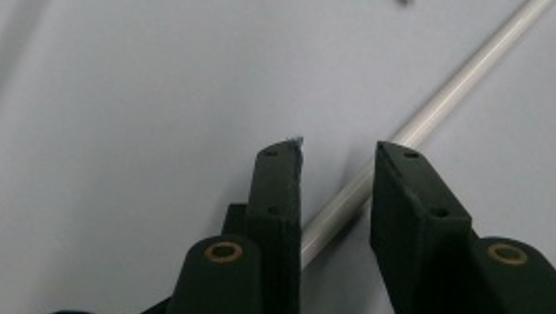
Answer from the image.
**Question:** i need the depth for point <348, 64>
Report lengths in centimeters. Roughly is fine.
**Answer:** Roughly 12 cm.

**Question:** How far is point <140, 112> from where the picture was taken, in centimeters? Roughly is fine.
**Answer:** Looks like 12 cm.

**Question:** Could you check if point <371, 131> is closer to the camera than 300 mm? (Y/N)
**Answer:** Y

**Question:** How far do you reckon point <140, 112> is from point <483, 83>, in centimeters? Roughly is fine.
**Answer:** Estimated: 9 cm.

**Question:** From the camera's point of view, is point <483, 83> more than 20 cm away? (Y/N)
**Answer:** N

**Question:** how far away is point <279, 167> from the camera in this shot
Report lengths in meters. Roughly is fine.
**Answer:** Roughly 0.09 m from the viewpoint.

